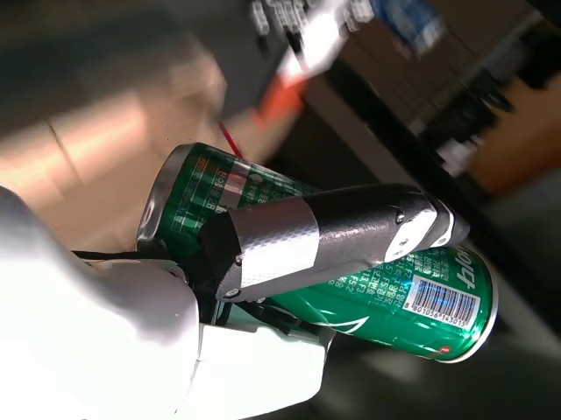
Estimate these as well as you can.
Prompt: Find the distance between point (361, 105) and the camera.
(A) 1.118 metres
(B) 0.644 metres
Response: B

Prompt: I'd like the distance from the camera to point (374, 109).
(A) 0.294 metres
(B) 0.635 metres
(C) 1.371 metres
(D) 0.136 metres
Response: B

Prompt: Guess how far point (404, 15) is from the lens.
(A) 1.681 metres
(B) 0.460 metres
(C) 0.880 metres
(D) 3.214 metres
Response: B

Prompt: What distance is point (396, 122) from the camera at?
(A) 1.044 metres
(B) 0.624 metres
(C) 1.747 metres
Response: B

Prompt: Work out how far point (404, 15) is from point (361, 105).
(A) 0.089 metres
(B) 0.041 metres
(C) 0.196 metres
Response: C

